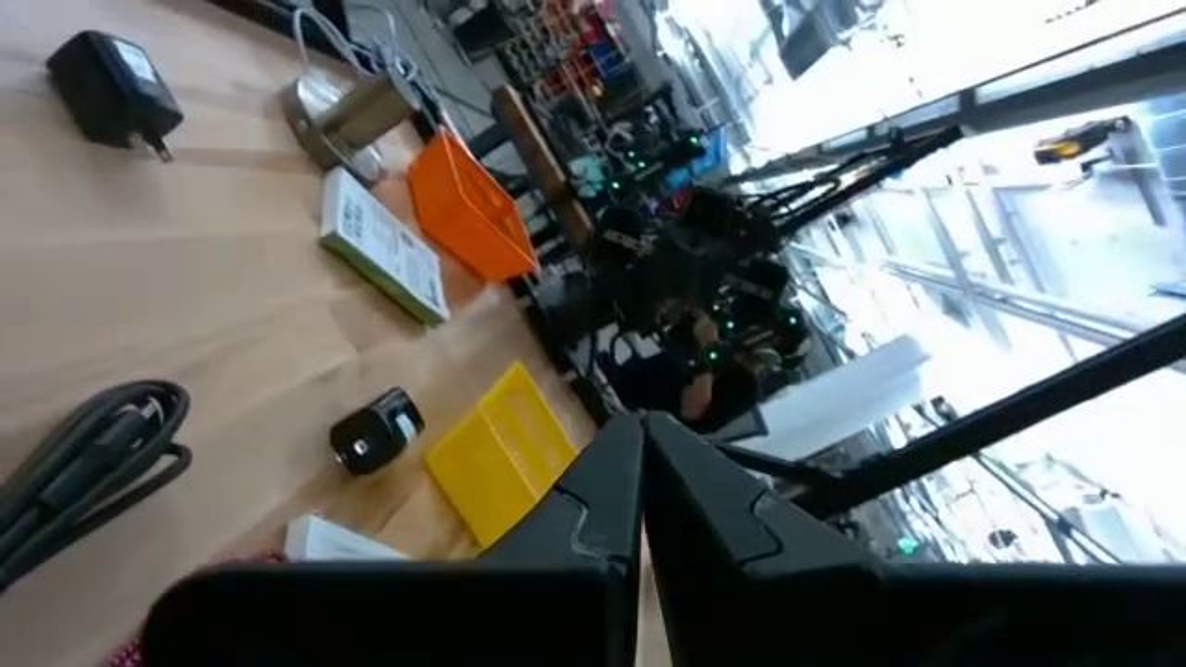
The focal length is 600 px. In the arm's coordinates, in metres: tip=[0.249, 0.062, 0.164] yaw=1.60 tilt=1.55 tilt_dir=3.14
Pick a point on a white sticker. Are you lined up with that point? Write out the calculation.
White sticker: pixel (134, 54)
Going straight down, the gripper lands: below the picture
Gap right in the picture ≈ -0.188 m
Gap up in the picture ≈ 0.218 m
Picture right, in the arm's axes = (cos(yaw), sin(yaw)) = (cos(1.60), sin(1.60)) = (-0.029, 1.000)
Picture up, in the arm's axes = (-sin(yaw), cos(yaw)) = (-1.000, -0.029)
Move = gap right × picture right + gap up × picture up = -0.188 × (-0.029, 1.000) + 0.218 × (-1.000, -0.029) = (-0.213, -0.194) m
New position = tip + move = (0.249, 0.062) + (-0.213, -0.194) = (0.036, -0.132) m
Length of the move = √((-0.213)² + (-0.194)²) = 0.288 m
Lined up (within 0.02 m)? 0.288 ≥ 0.02, so no
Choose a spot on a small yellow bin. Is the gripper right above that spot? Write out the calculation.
Small yellow bin: pixel (501, 460)
Going straight down, the gripper lands: below the picture
Gap right in the picture ≈ 0.093 m
Gap up in the picture ≈ 0.223 m
Picture right, in the arm's axes = (cos(yaw), sin(yaw)) = (cos(1.60), sin(1.60)) = (-0.029, 1.000)
Picture up, in the arm's axes = (-sin(yaw), cos(yaw)) = (-1.000, -0.029)
Move = gap right × picture right + gap up × picture up = 0.093 × (-0.029, 1.000) + 0.223 × (-1.000, -0.029) = (-0.226, 0.087) m
New position = tip + move = (0.249, 0.062) + (-0.226, 0.087) = (0.023, 0.149) m
Length of the move = √((-0.226)² + 0.087²) = 0.242 m
Lined up (within 0.02 m)? 0.242 ≥ 0.02, so no
